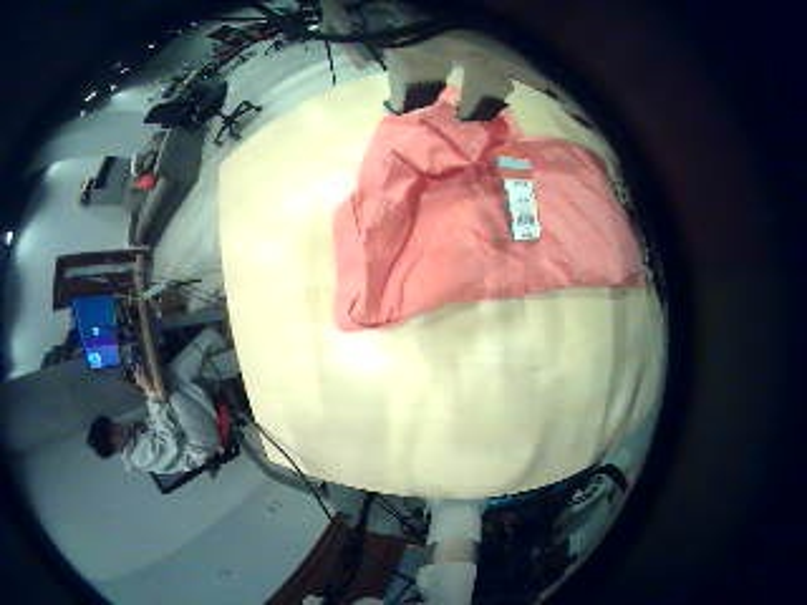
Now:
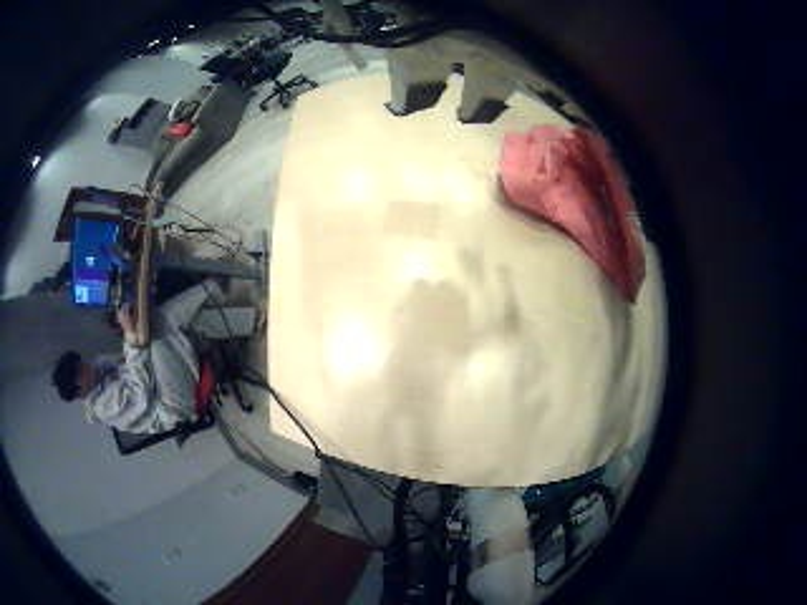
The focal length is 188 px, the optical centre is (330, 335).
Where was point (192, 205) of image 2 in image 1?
[177, 255]
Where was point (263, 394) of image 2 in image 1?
hidden
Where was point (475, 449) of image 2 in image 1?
[409, 471]
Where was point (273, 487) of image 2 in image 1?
[306, 499]
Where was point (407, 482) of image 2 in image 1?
[373, 492]
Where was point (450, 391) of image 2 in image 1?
[372, 431]
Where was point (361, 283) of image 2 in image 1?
[292, 358]
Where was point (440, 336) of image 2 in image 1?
[352, 393]
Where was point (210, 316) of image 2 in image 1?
[216, 361]
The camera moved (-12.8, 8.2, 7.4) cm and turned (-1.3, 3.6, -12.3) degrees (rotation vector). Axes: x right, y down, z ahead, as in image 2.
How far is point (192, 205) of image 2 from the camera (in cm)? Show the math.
Same point in image 1: (177, 255)
Lens distortion: too large to triangulate
Estimated depth ~ 178.5 cm
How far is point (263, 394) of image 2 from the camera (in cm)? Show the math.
Same point in image 1: hidden, so can't triangulate
Estimated depth ~ 131.7 cm
